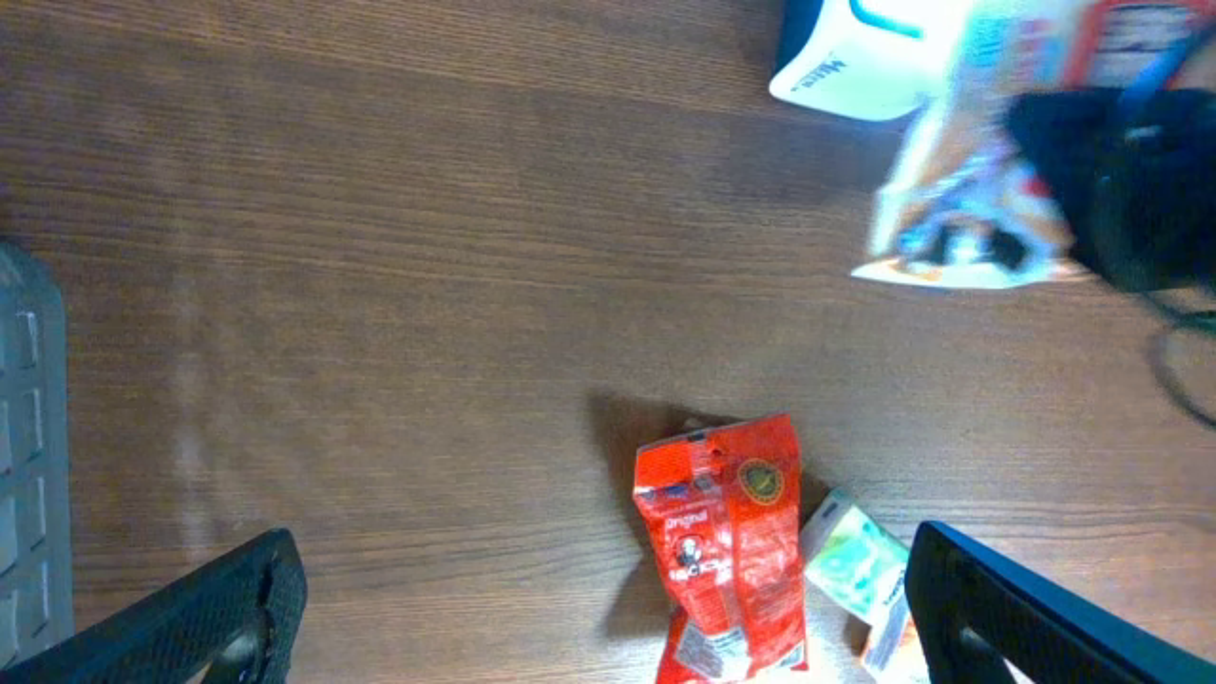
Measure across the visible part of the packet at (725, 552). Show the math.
Real size ≈ 8.2 cm
Edges: (657, 561), (797, 543)
Size in pixels = sqrt((797 - 657)^2 + (561 - 543)^2) = 141 px
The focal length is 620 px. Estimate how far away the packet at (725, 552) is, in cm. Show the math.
Depth = focal length * real size / size in pixels = 620 * 8.2 / 141 = 36.1 cm
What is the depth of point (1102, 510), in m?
0.459
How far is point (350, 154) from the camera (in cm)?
31.3
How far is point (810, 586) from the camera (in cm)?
40.5
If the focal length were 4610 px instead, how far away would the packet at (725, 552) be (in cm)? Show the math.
Depth = focal length * real size / size in pixels = 4610 * 8.2 / 141 = 268.1 cm
